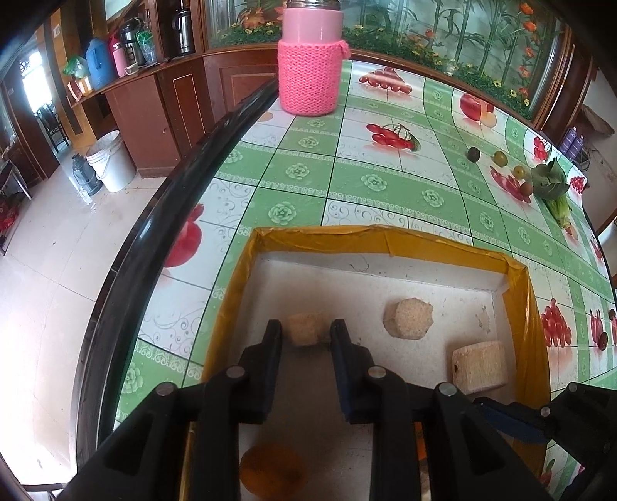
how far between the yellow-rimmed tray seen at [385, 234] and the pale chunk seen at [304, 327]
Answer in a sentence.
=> I'd say 0.063 metres.
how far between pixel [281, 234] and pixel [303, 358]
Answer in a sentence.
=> I'd say 0.068 metres.
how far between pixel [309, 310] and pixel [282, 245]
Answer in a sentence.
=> I'd say 0.040 metres.
